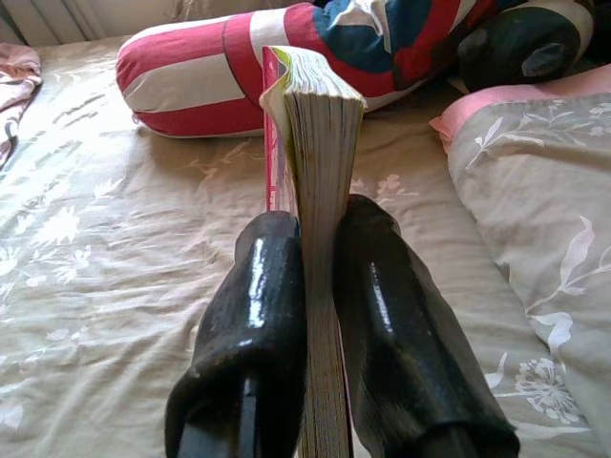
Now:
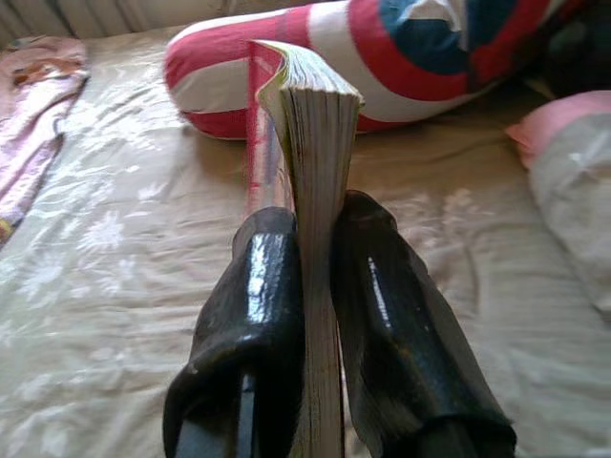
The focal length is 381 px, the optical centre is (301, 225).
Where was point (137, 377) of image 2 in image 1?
[93, 351]
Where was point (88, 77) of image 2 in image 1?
[41, 83]
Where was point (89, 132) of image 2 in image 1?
[43, 135]
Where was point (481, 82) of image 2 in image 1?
[407, 81]
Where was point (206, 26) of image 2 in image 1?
[157, 31]
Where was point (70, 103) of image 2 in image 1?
[22, 108]
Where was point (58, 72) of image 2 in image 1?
[10, 78]
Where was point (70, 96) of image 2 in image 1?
[22, 101]
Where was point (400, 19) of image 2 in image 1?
[332, 25]
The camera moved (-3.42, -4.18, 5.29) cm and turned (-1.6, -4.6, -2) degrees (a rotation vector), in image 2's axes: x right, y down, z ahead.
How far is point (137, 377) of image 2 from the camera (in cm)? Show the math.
Same point in image 1: (93, 351)
Lens distortion: small
With the camera's turn undone = (93, 351) rotated by (1.6, 4.6, 2) degrees = (129, 328)
Disparity in y = 328 − 377 = -49 px
Pixels from centre = 328 − 225 = 103 px
Depth = (focal length × move down − pixels from centre × move ahead) / disparity = (381 × (-4.18) − 103 × 5.29) / (-49) = (-1592.58 − 544.87) / (-49) = -2137.45 / (-49) = 43.6 cm
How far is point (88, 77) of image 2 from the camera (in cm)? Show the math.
Same point in image 1: (41, 83)
Lens distortion: small
With the camera's turn undone = (41, 83) rotated by (1.6, 4.6, 2) degrees = (86, 70)
Disparity in y = 70 − 77 = -7 px, too small to triangulate
Estimated depth ≈ 105.3 cm
